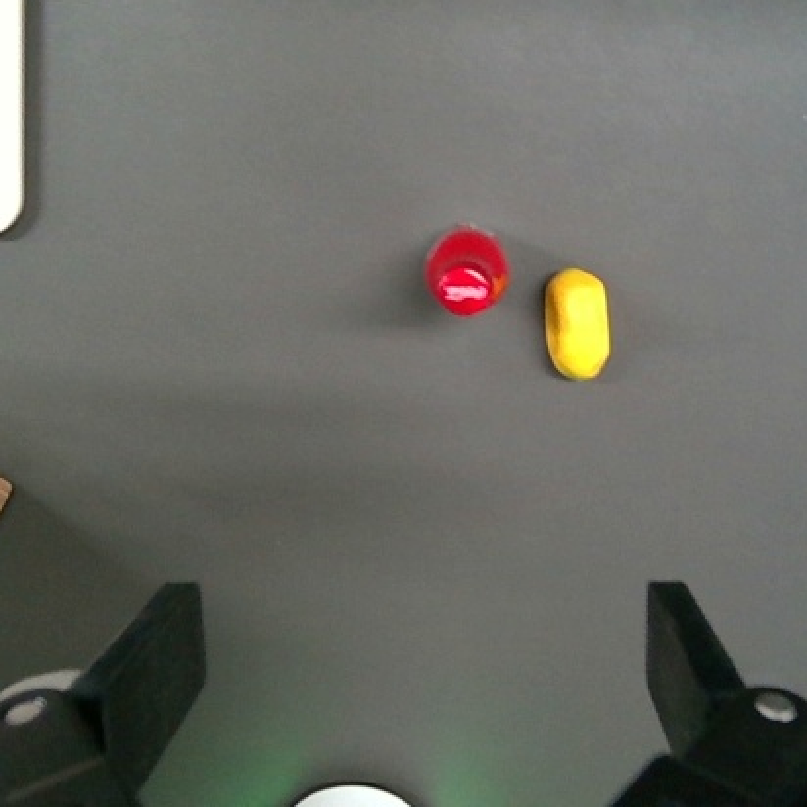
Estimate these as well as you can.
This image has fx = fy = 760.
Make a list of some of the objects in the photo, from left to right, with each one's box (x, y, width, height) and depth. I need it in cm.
- red plastic cup: [425, 225, 84, 92]; 39.3 cm
- yellow toy lemon: [545, 268, 66, 112]; 53.4 cm

